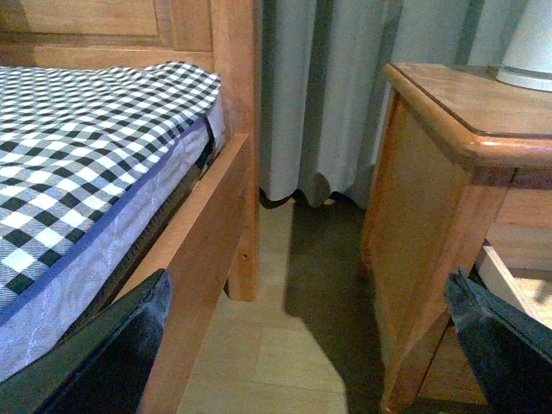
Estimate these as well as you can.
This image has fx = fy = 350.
> How far does the camera sit from the point at x=78, y=219 in millimetres? A rough figure will do. Just the number.
204
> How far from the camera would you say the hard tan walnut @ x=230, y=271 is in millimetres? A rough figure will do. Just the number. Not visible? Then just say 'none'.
none
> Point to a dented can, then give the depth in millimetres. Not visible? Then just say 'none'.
none
> Give a pixel on the bedding, and its distance along the optical axis in millimetres. Not visible? Then just say 'none'.
x=78, y=129, 287 mm
